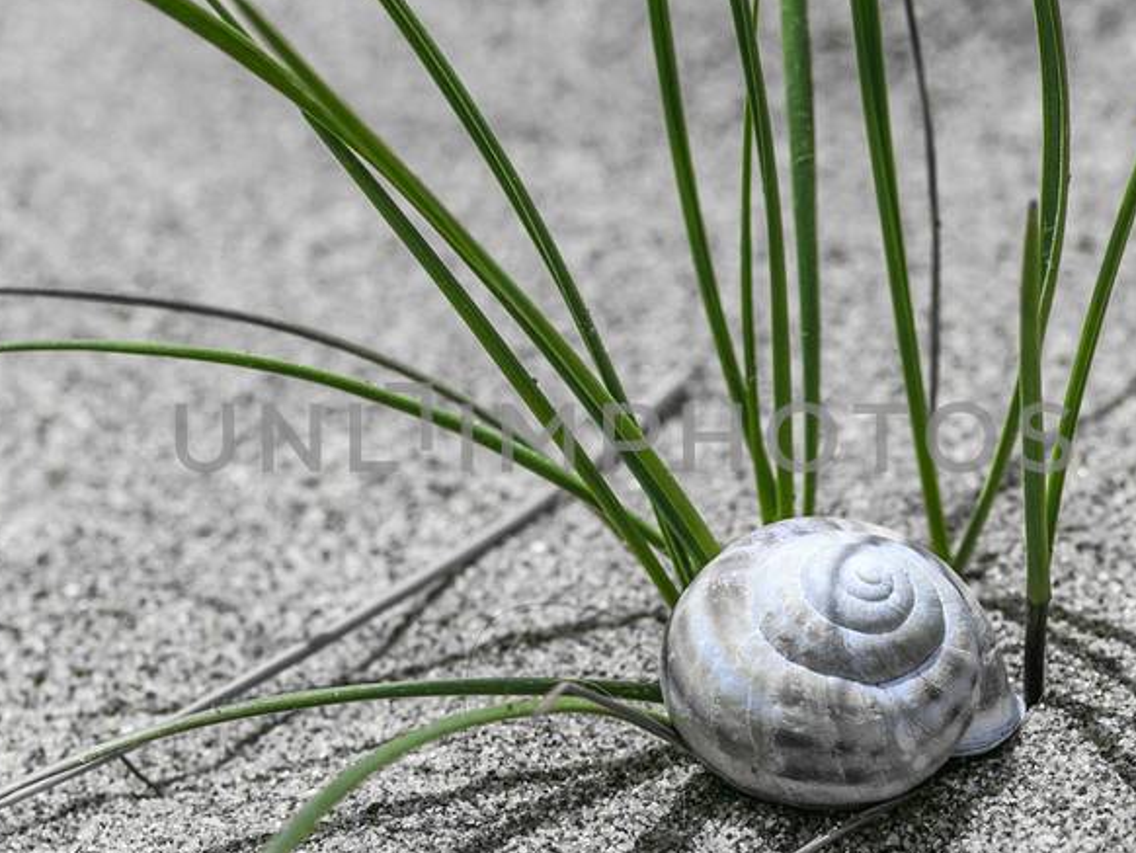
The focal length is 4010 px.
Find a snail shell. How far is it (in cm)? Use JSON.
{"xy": [830, 666], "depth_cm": 30.8}
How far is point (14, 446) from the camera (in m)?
0.38
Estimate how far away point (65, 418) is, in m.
0.39
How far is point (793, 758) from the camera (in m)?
0.31
